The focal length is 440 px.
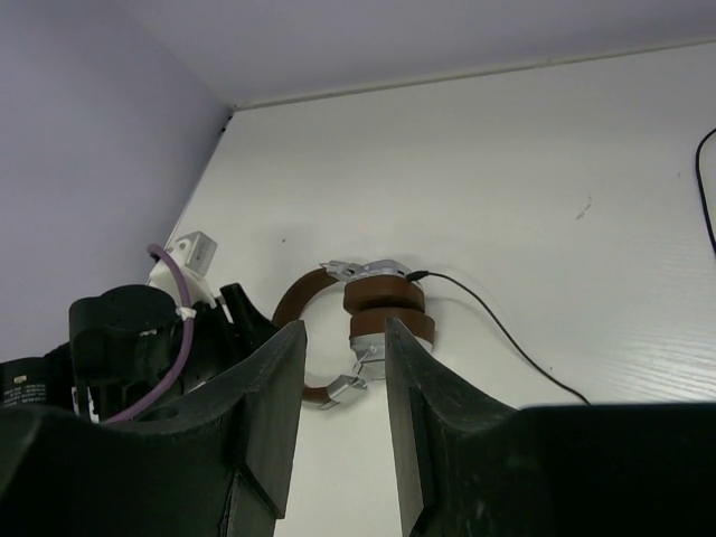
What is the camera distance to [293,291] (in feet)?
1.717

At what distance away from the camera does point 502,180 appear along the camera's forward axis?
0.467m

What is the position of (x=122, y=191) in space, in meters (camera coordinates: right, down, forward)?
(-0.411, -0.138, 0.759)

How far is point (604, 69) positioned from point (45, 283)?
82.0 cm

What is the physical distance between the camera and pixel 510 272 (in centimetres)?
42.0

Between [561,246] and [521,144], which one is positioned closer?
[561,246]

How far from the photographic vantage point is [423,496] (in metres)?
0.060

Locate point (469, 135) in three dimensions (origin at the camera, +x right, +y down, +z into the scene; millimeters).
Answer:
(127, -159, 516)

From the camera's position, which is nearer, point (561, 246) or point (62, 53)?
point (561, 246)

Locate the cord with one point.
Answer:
(501, 327)

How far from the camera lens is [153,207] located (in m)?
0.805

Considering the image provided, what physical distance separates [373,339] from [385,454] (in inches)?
4.33

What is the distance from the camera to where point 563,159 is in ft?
1.443

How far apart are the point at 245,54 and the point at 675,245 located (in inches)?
26.02

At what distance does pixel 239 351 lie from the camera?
39.6 cm

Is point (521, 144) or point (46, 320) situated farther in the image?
point (46, 320)

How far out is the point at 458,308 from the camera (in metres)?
0.433

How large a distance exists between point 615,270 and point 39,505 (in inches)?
16.36

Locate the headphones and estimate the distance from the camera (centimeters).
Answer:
[386,308], 40.4 centimeters
